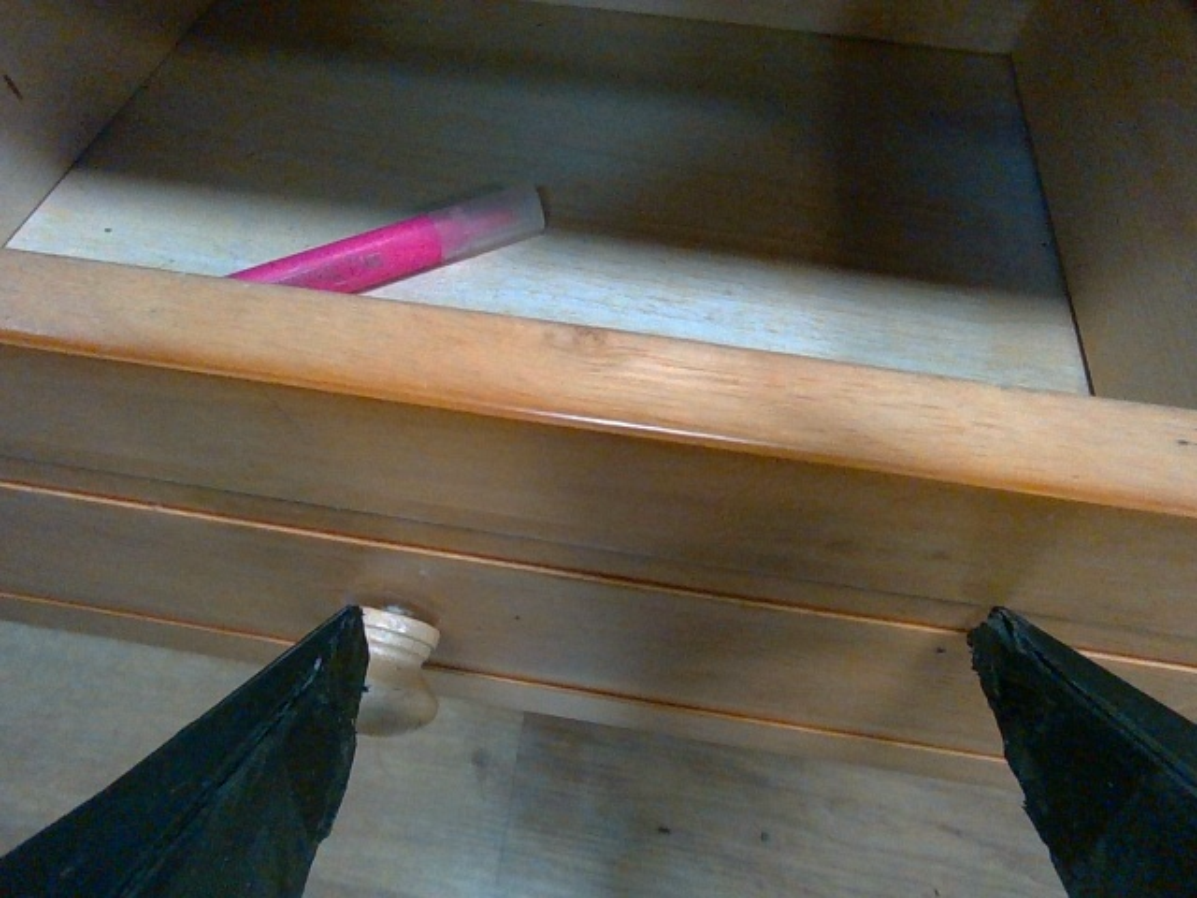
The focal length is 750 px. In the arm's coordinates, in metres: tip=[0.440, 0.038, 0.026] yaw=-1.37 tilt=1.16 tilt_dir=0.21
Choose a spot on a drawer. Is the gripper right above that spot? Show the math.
Drawer: at (704, 457)
Going straight down, the gripper lands at: (657, 625)
Gap right in the picture ≈ 0.002 m
Gap up in the picture ≈ 0.002 m
Picture right, in the arm's axes = (cos(yaw), sin(yaw)) = (cos(-1.37), sin(-1.37)) = (0.199, -0.980)
Picture up, in the arm's axes = (-sin(yaw), cos(yaw)) = (0.980, 0.199)
Move = gap right × picture right + gap up × picture up = 0.002 × (0.199, -0.980) + 0.002 × (0.980, 0.199) = (0.002, -0.002) m
Target = tip + move = (0.440, 0.038) + (0.002, -0.002) = (0.442, 0.036) m
Length of the move = √(0.002² + (-0.002)²) = 0.003 m
Lined up (within 0.02 m)? 0.003 < 0.02, so yes
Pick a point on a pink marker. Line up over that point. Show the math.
Pink marker: at (360, 262)
Going straight down, the gripper lands at: (657, 625)
Gap right in the picture ≈ -0.076 m
Gap up in the picture ≈ 0.127 m
Picture right, in the arm's axes = (cos(yaw), sin(yaw)) = (cos(-1.37), sin(-1.37)) = (0.199, -0.980)
Picture up, in the arm's axes = (-sin(yaw), cos(yaw)) = (0.980, 0.199)
Move = gap right × picture right + gap up × picture up = -0.076 × (0.199, -0.980) + 0.127 × (0.980, 0.199) = (0.109, 0.100) m
Target = tip + move = (0.440, 0.038) + (0.109, 0.100) = (0.549, 0.138) m
Length of the move = √(0.109² + 0.100²) = 0.148 m
Lined up before moving (within 0.02 m)? 0.148 ≥ 0.02, so no
